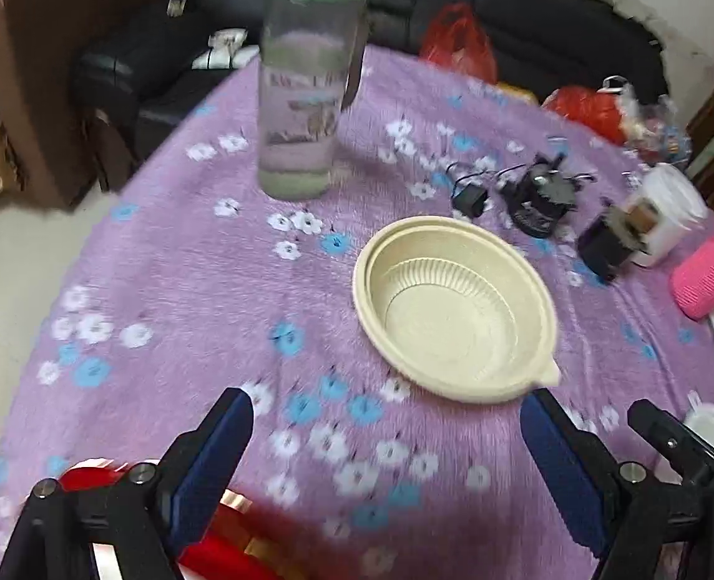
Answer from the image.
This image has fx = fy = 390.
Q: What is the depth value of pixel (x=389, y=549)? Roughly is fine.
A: Approximately 0.20 meters.
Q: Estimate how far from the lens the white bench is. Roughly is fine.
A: No white bench in view.
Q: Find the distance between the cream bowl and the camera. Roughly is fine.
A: Approximately 0.30 meters.
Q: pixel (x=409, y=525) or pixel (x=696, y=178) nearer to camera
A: Pixel (x=409, y=525).
